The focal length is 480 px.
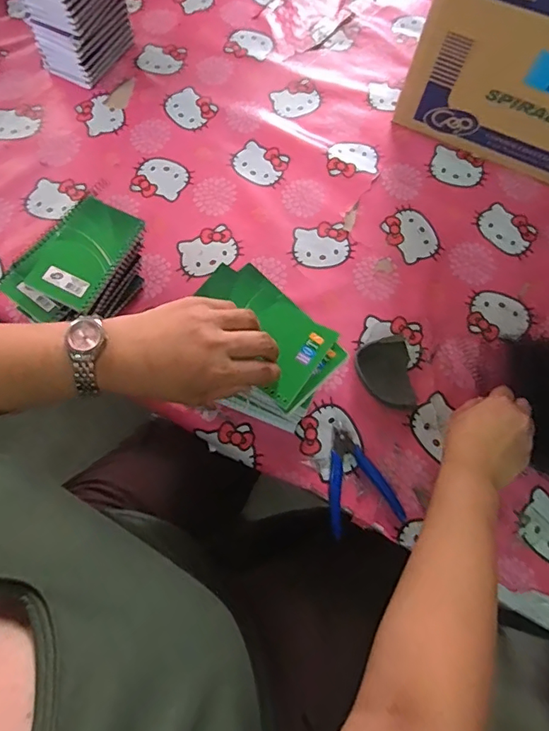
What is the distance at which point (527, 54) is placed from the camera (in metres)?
0.560

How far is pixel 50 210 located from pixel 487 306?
24.54 inches

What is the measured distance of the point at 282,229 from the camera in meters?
0.674

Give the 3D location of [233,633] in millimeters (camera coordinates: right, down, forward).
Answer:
(-26, 159, 305)

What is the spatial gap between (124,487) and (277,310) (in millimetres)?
288

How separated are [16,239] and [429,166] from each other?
614mm

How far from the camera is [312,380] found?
0.430m

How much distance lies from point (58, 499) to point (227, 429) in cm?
29.2

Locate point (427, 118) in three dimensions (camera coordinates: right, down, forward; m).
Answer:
(0.229, -0.374, 0.705)

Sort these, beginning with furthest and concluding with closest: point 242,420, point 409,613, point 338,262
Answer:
point 338,262 → point 242,420 → point 409,613

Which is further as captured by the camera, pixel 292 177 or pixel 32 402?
pixel 292 177

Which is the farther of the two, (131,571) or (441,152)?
(441,152)

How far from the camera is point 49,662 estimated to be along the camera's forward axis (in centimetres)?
22.7

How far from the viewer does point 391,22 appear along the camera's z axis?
0.808m

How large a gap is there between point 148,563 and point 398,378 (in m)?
0.380

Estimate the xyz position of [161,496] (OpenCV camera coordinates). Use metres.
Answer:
(-0.130, 0.146, 0.560)

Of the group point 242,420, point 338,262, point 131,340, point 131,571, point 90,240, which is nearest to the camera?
point 131,571

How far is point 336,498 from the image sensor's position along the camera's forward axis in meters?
0.566

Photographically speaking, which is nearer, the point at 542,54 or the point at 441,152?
the point at 542,54

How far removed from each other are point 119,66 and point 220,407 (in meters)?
0.589

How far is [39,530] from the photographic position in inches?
10.81

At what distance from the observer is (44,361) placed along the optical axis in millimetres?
347

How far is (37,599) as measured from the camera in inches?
9.66
